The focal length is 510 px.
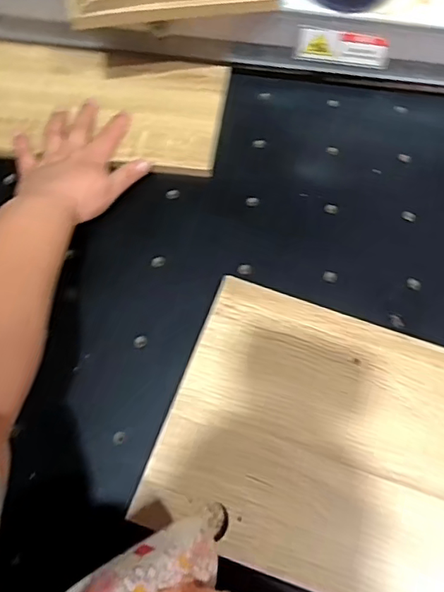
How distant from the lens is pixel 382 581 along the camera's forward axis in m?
0.411

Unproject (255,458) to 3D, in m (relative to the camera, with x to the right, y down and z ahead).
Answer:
(0.031, 0.119, 0.440)

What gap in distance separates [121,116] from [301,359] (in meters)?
0.322

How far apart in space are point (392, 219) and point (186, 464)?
29.7cm

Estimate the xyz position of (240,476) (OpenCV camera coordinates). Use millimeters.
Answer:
(19, 130, 437)

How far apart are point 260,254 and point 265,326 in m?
0.080

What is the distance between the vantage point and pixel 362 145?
547mm

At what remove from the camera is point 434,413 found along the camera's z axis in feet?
1.441

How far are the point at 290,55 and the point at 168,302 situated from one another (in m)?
0.300

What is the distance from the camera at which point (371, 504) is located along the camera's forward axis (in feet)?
1.396

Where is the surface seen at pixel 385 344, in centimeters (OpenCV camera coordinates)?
(14.7, 3.9, 45.9)

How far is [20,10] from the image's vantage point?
54.9 cm

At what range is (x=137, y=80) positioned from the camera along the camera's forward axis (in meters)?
0.571

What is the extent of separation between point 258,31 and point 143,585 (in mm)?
480

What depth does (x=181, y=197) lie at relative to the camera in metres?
0.535

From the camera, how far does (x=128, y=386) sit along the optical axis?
479 millimetres

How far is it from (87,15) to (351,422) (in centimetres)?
42.7

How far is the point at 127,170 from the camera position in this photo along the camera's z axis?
20.50 inches
